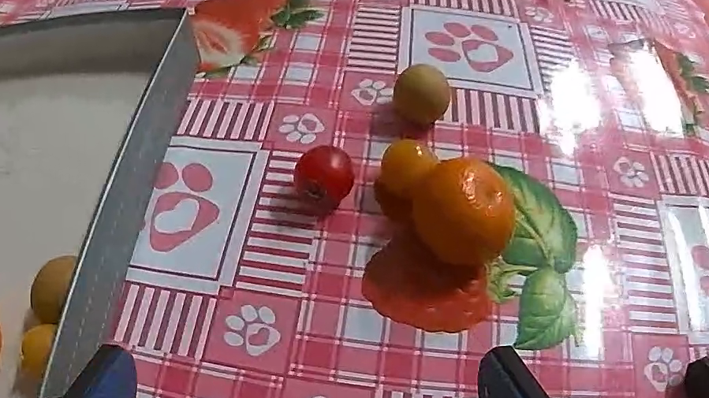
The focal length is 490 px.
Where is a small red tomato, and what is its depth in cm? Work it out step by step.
Position in the image: (325, 172)
Opposite edges: (310, 202), (338, 148)
Size in pixels = √((338 - 310)² + (202 - 148)²) = 61 px
Actual size ≈ 2.3 cm
Distance = focal length · actual size / size in pixels = 490 · 2.3 / 61 = 18.5 cm
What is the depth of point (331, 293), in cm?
17.2
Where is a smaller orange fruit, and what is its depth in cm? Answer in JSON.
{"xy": [460, 207], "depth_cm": 15.3}
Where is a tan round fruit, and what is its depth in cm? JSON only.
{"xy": [49, 289], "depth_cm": 15.2}
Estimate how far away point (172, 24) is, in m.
0.224
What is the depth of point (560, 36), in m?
0.248
